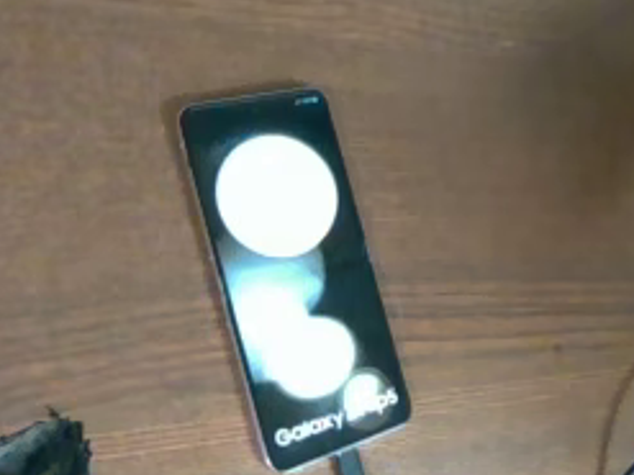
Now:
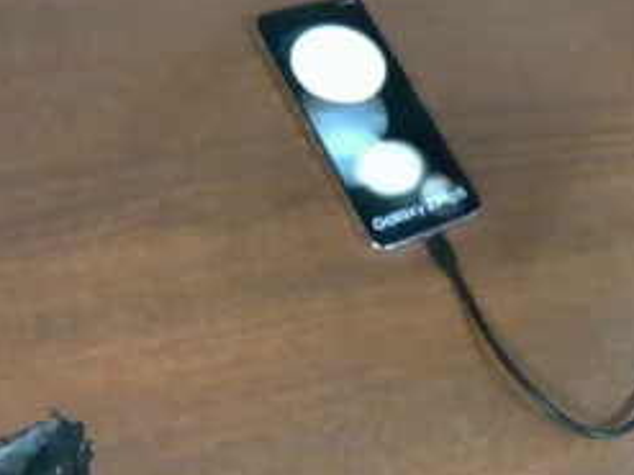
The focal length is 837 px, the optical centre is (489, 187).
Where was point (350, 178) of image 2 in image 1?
[259, 369]
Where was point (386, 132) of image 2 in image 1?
[317, 303]
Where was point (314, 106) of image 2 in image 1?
[233, 256]
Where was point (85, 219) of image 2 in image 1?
out of view
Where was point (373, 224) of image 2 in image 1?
[275, 438]
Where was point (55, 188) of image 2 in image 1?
out of view
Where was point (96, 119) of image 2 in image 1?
out of view
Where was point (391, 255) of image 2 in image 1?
out of view
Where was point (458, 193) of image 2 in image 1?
[387, 398]
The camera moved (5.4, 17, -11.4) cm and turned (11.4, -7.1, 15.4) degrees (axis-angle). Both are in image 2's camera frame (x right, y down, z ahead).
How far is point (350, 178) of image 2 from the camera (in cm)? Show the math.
Match in image 1: (259, 369)
Lens distortion: small
With the camera's turn undone = (259, 369) rotated by (-11.4, 7.1, -15.4) degrees = (436, 590)
Shift in y = 590 − 178 = 412 px
Pixels from centre = 590 − 187 = 403 px
Depth = (focal length × move down − pixels from centre × move ahead) ÷ shift = (837 × 17 − 403 × (-11.4)) ÷ 412 = (14229 − (-4594.2)) ÷ 412 = 18823.2 ÷ 412 = 45.7 cm
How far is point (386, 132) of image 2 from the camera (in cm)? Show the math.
Match in image 1: (317, 303)
Lens distortion: small
With the camera's turn undone = (317, 303) rotated by (-11.4, 7.1, -15.4) degrees = (477, 505)
Shift in y = 505 − 132 = 373 px
Pixels from centre = 505 − 187 = 318 px
Depth = (focal length × move down − pixels from centre × move ahead) ÷ shift = (837 × 17 − 318 × (-11.4)) ÷ 373 = (14229 − (-3625.2)) ÷ 373 = 17854.2 ÷ 373 = 47.9 cm
